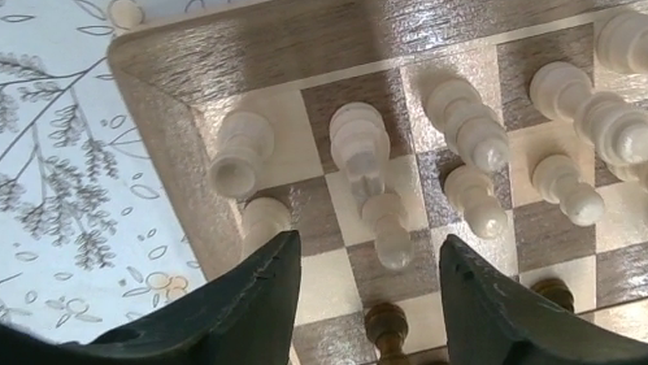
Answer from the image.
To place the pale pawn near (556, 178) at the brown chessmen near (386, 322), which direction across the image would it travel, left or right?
Left
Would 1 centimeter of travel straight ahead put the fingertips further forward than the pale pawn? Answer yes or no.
No
